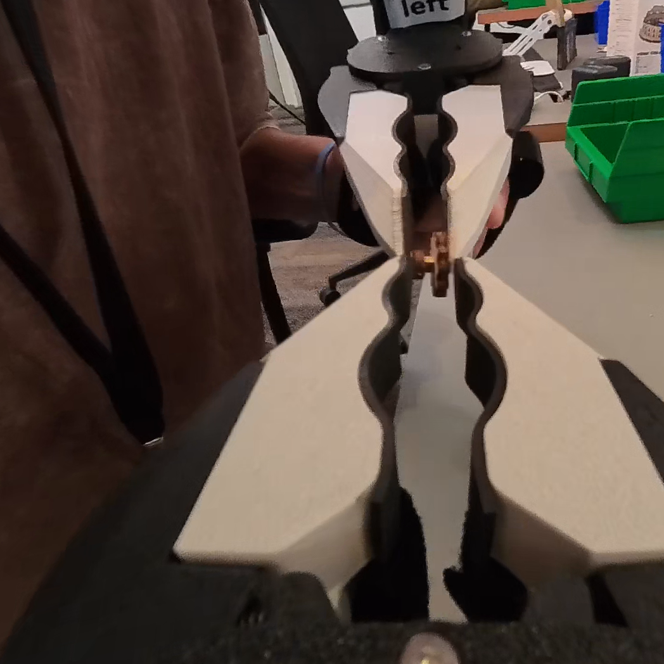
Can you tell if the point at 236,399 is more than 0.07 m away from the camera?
yes
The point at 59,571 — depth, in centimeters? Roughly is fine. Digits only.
7
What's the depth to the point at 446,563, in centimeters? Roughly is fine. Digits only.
23
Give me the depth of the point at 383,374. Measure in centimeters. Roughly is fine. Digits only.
10
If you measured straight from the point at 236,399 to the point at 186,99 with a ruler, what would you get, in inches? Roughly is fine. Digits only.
9
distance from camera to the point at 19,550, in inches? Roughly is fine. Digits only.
8
